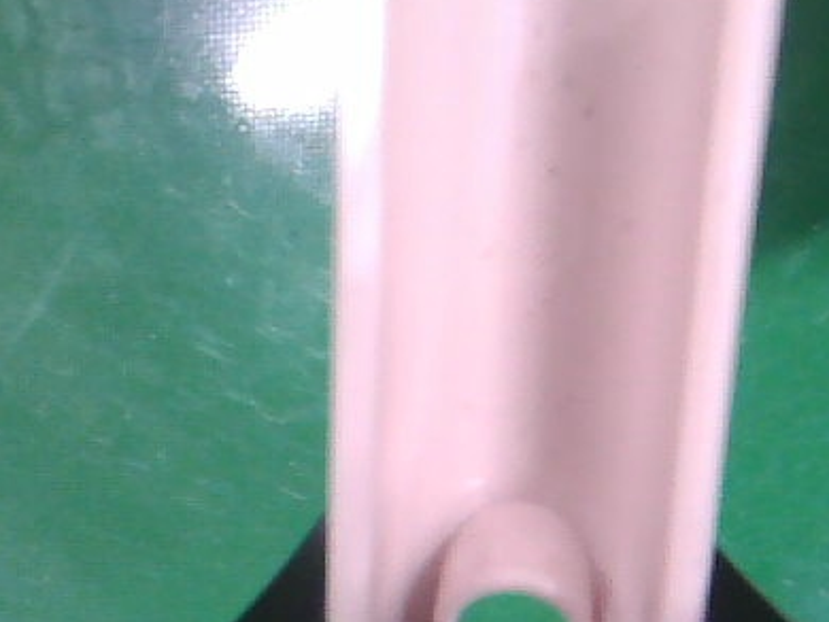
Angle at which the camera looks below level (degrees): 55
